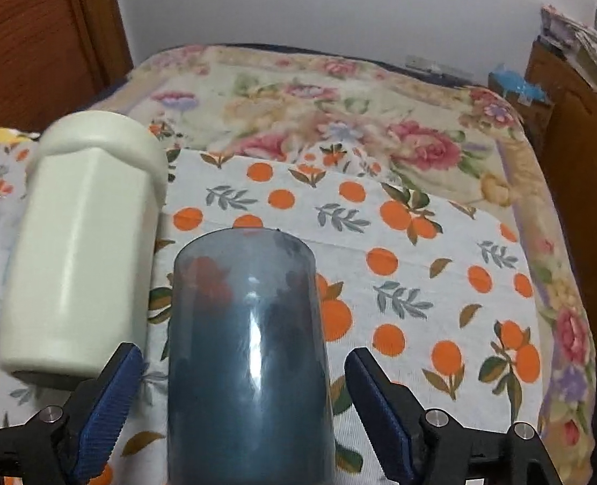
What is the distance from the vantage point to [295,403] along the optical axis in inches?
3.81

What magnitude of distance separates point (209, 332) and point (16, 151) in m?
0.362

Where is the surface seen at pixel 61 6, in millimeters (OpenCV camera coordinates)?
(-734, -823, 674)

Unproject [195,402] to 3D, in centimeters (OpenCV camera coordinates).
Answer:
(-3.2, 5.2, 9.4)

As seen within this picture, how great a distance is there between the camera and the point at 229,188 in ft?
0.776

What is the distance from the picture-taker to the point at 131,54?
1.862 metres

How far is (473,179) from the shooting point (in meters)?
0.704

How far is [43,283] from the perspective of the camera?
3.86 inches

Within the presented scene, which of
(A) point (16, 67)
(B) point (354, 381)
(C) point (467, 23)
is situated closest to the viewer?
(B) point (354, 381)

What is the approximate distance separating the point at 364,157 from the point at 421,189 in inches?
5.51

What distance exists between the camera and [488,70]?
1574mm

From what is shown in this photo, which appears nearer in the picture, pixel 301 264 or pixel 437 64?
pixel 301 264

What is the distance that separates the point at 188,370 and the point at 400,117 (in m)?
0.907

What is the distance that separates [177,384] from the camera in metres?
0.101

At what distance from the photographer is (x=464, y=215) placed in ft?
0.782

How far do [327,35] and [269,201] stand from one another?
1871mm

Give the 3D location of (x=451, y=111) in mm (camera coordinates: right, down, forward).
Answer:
(494, -409, 909)

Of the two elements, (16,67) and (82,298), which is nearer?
(82,298)

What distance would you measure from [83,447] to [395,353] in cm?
15.5

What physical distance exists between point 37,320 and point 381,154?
0.733 metres

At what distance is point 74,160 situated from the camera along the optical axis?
5.05 inches

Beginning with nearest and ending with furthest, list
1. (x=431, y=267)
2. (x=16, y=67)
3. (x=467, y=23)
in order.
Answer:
(x=431, y=267)
(x=16, y=67)
(x=467, y=23)

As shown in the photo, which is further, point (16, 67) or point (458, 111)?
point (458, 111)
